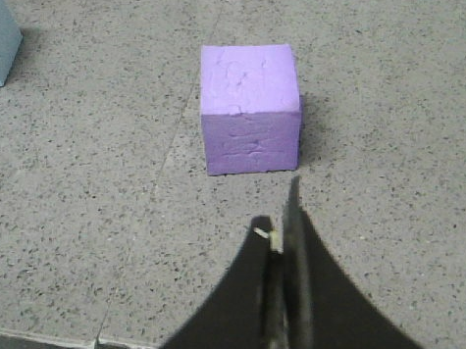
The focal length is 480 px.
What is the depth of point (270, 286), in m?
0.08
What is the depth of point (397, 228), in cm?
29.1
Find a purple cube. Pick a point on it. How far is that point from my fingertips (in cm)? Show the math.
Where the fingertips would meet: pixel (284, 251), depth: about 11.7 cm
Purple cube: pixel (250, 93), depth: about 28.2 cm
Ahead = object depth - fingertip depth = 28.2 - 11.7 = 16.5 cm
Right of the fingertips: about -1.6 cm
Down from the fingertips: about -4.7 cm
Distance = sqrt(ahead^2 + right^2 + down^2) = sqrt(16.5^2 + (-1.6)^2 + (-4.7)^2) = 17.2 cm
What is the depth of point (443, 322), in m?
0.26
